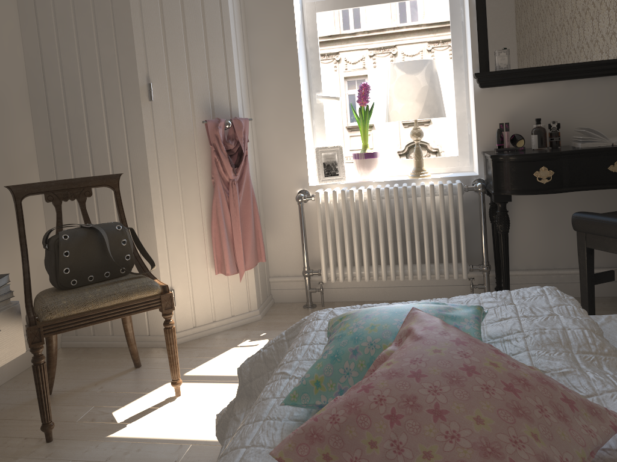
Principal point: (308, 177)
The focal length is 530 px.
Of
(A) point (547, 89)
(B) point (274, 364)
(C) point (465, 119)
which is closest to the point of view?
(B) point (274, 364)

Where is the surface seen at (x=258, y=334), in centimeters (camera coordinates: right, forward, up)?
(-25, 271, -80)

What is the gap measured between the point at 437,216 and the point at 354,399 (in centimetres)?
233

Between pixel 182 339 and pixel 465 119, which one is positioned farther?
pixel 465 119

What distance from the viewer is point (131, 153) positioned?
2.60m

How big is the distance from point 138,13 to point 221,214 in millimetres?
1056

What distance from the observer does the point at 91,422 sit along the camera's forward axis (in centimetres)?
198

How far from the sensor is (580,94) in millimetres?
2770

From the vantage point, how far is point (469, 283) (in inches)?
117

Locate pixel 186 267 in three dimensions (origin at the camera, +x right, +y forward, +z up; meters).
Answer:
(-0.62, 2.71, -0.46)

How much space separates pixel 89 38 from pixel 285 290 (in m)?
1.75

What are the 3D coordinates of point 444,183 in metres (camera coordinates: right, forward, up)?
(0.76, 2.95, -0.03)

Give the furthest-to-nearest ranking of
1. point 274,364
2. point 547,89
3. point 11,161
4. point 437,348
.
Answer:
point 547,89 > point 11,161 > point 274,364 > point 437,348

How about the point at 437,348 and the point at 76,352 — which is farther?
the point at 76,352

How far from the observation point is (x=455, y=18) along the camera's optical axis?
308 cm

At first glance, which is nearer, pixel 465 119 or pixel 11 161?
pixel 11 161

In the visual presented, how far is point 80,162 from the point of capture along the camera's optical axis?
2.66 meters

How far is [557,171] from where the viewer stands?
95.9 inches

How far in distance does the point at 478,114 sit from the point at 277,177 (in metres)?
1.18

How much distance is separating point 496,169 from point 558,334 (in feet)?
5.14

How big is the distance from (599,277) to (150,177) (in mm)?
2058

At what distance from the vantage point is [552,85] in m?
2.79

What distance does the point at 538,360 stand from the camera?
1010 mm
